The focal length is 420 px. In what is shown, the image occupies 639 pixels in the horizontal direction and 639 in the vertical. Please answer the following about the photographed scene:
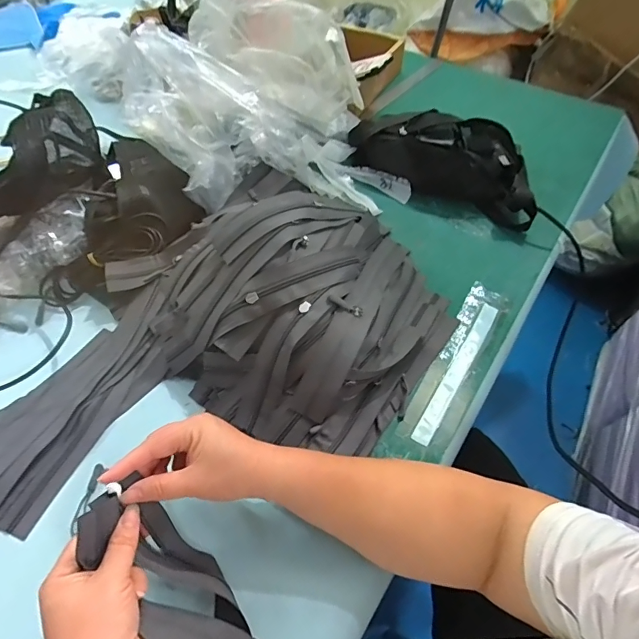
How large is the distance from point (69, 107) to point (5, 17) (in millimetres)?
795

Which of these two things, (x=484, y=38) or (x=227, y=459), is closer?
(x=227, y=459)

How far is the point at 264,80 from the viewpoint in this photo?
1.929 ft

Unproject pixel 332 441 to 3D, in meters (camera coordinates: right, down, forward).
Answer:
(0.013, 0.124, 0.429)

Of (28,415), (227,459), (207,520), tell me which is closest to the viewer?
(227,459)

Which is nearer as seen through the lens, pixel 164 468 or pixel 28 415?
pixel 164 468

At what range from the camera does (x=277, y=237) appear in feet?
1.471

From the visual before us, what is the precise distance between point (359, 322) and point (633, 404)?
0.962m

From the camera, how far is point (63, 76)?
84.0cm

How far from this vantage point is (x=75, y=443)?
0.446 meters

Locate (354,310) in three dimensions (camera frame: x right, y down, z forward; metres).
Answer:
(0.038, -0.010, 0.460)

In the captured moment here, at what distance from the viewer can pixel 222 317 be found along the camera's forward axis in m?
0.443

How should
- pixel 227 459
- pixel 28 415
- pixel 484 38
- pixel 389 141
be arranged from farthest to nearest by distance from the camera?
1. pixel 484 38
2. pixel 389 141
3. pixel 28 415
4. pixel 227 459

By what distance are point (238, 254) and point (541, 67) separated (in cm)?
160.4

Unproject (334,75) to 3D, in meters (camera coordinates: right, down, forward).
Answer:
(0.022, -0.354, 0.615)

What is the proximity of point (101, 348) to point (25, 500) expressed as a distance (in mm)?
175

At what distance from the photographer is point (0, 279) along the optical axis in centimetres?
53.0

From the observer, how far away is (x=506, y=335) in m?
0.524

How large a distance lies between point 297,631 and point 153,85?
676 mm

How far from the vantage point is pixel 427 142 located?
2.138 feet

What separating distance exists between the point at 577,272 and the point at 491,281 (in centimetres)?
99.4

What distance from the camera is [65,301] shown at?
0.568 metres

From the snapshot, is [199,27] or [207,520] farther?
[199,27]
